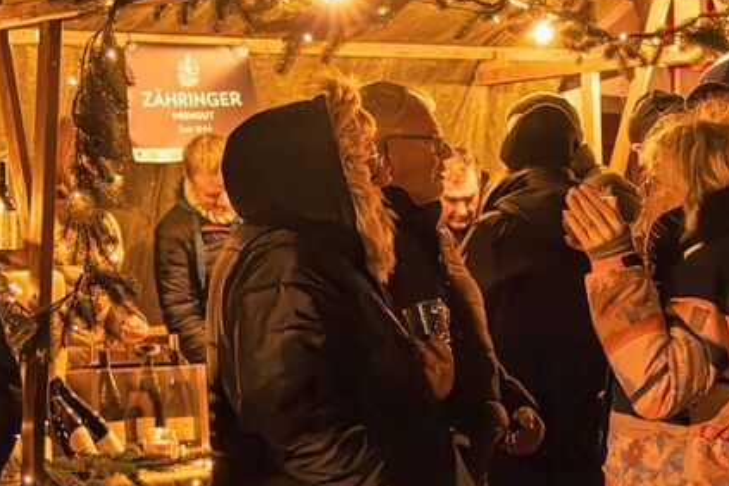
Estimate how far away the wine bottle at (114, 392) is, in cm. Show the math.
Endpoints: (115, 350), (115, 435)
True size ≈ 30.0 cm
Size in pixels = 435 − 350 = 85 px
Focal length ≈ 1750 px
Depth = focal length × true size / size in pixels = 1750 × 30.0 / 85 = 617.6 cm
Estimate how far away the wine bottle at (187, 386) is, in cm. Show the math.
Endpoints: (176, 343), (179, 443)
True size ≈ 35.6 cm
Size in pixels = √((179 − 176)² + (443 − 343)²) = 100 px
Depth = focal length × true size / size in pixels = 1750 × 35.6 / 100 = 623.0 cm
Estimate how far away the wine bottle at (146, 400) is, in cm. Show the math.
Endpoints: (140, 362), (145, 449)
True size ≈ 30.8 cm
Size in pixels = √((145 − 140)² + (449 − 362)²) = 87 px
Depth = focal length × true size / size in pixels = 1750 × 30.8 / 87 = 619.5 cm
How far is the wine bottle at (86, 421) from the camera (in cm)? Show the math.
Endpoints: (50, 380), (122, 453)
True size ≈ 34.3 cm
Size in pixels = √((122 − 50)² + (453 − 380)²) = 103 px
Depth = focal length × true size / size in pixels = 1750 × 34.3 / 103 = 582.8 cm
